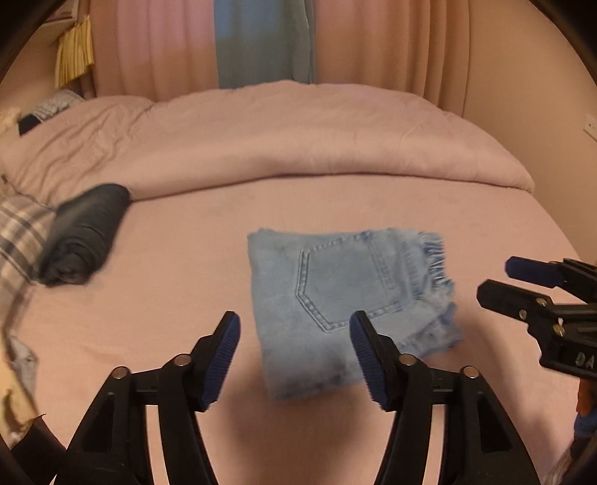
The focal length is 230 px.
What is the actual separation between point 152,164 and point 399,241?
0.473 m

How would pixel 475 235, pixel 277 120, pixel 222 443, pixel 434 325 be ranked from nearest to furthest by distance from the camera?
pixel 222 443, pixel 434 325, pixel 475 235, pixel 277 120

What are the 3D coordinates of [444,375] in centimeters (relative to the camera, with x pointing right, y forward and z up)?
(5.7, 6.9, -4.7)

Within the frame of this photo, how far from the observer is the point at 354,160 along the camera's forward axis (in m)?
0.424

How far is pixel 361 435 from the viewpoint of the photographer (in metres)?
0.156

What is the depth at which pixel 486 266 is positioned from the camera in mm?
278

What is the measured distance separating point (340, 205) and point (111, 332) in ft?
1.279

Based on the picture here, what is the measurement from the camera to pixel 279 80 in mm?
849

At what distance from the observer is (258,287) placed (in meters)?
0.254

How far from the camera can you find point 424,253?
0.820ft

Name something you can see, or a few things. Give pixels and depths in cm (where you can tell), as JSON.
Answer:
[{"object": "bunched pink duvet", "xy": [298, 137], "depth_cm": 40.8}, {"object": "light-blue denim pants", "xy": [346, 305], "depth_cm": 23.2}, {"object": "pink bed sheet", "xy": [168, 298], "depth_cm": 25.2}, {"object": "rolled dark-grey garment", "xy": [84, 232]}]

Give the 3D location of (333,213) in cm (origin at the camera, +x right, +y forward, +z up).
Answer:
(5.2, 35.7, 6.7)

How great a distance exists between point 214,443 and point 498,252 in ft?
1.583

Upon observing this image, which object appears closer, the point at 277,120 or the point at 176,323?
the point at 176,323

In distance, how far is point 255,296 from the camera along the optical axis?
24.9 centimetres

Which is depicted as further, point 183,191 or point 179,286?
point 183,191

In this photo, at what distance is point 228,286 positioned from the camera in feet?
0.877

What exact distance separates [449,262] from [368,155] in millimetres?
262
